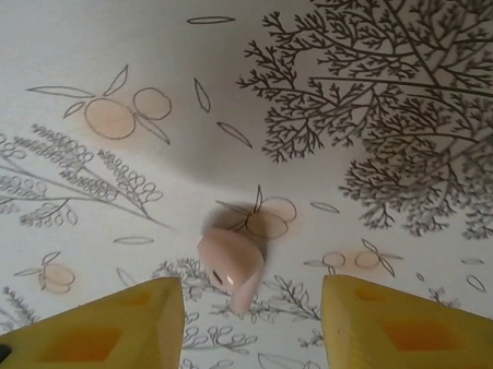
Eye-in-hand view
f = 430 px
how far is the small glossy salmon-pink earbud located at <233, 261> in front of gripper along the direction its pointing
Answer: 0.014 metres
